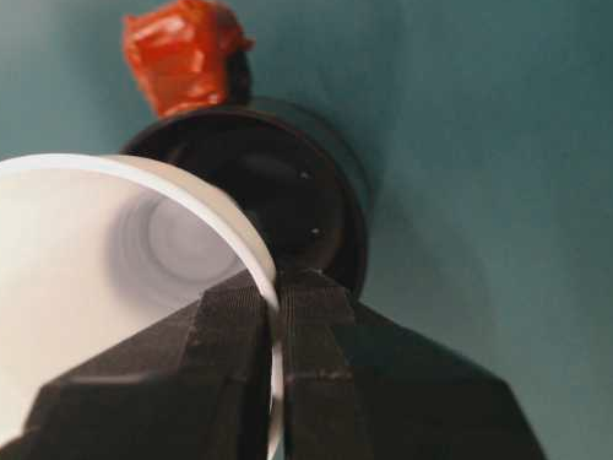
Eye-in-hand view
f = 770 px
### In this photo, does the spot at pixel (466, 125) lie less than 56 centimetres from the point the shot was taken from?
yes

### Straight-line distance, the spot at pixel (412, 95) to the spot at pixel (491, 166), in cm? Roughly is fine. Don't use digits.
three centimetres

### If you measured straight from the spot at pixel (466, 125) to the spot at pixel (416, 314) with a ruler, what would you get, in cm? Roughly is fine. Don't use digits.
six centimetres

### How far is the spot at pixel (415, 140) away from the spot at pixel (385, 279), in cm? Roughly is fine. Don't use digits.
five centimetres

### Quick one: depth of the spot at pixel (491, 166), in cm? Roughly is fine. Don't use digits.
twenty-four centimetres

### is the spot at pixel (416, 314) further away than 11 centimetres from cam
yes

